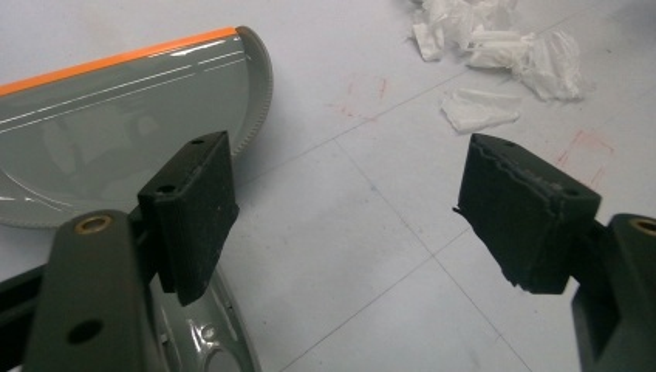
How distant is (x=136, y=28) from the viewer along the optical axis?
0.814 feet

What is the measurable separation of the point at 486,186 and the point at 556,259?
0.026 metres

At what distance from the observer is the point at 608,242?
0.068 meters

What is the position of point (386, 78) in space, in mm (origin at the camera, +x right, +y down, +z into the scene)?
(42, -78, 243)

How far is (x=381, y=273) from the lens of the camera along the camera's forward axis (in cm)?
16.9

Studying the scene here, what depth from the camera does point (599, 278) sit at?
0.224 ft

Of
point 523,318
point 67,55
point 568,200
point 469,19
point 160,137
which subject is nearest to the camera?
point 568,200

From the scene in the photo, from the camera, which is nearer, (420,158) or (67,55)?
(420,158)

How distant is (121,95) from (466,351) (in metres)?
0.246

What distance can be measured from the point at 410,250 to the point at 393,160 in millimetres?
57

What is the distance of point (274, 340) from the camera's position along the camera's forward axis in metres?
0.150

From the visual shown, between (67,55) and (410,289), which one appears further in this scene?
(67,55)

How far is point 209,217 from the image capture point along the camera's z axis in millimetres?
88

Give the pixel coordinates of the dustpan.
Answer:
(116, 109)

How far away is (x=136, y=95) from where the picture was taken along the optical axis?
216 millimetres

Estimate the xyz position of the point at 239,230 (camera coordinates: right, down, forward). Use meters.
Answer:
(-0.047, 0.023, 0.175)

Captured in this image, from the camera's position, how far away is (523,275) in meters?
0.082

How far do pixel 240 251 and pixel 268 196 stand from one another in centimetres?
3.4
